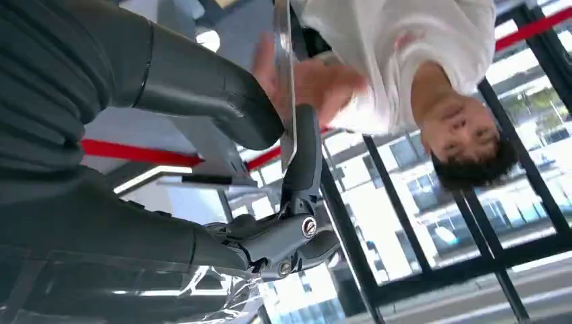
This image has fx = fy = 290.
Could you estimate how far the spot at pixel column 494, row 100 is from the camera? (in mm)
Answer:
I'd estimate 3058 millimetres.
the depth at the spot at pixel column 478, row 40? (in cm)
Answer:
The camera is 88.1 centimetres from the spot at pixel column 478, row 40.
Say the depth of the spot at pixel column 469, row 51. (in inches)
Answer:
About 35.1 inches from the camera.
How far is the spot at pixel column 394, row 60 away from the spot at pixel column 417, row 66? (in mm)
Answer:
I'd say 73 millimetres.
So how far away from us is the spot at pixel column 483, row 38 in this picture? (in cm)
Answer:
Somewhere near 87.9 centimetres.
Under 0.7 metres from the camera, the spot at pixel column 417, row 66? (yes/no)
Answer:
no
